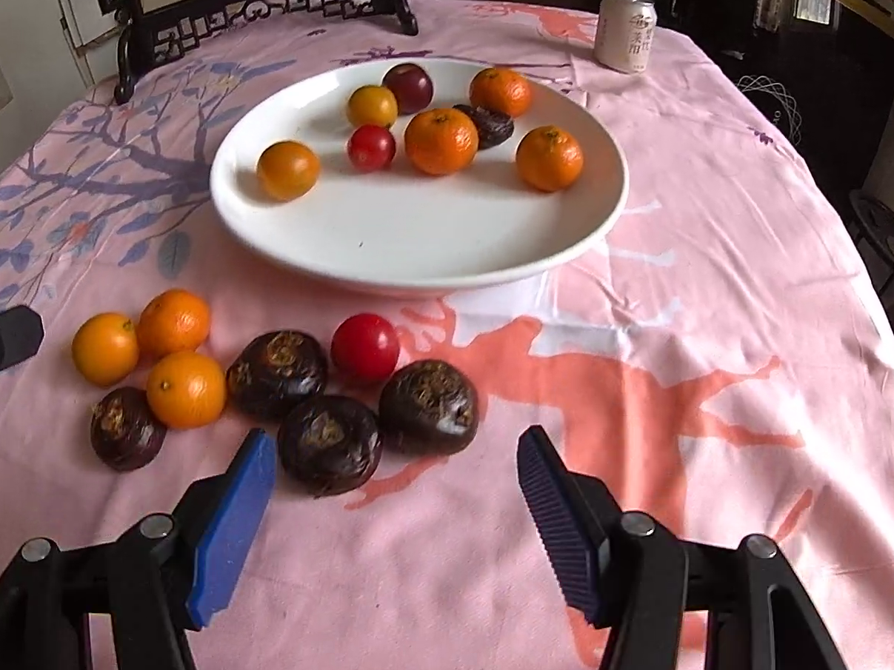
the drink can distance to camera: 37 cm
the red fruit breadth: 3 cm
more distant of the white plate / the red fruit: the white plate
